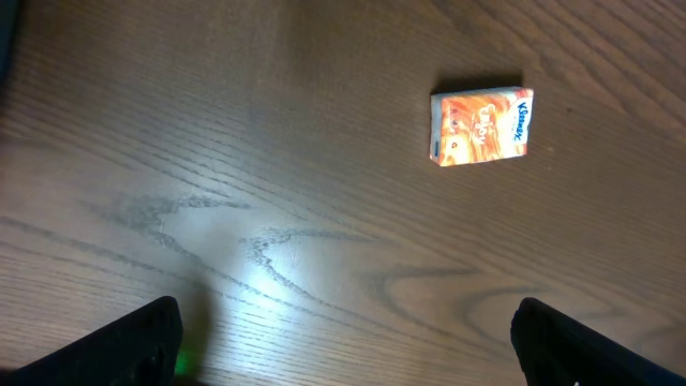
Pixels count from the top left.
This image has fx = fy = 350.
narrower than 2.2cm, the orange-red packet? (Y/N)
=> N.
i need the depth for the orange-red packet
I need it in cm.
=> Roughly 25.7cm.
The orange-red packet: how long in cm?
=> Roughly 7.6cm.
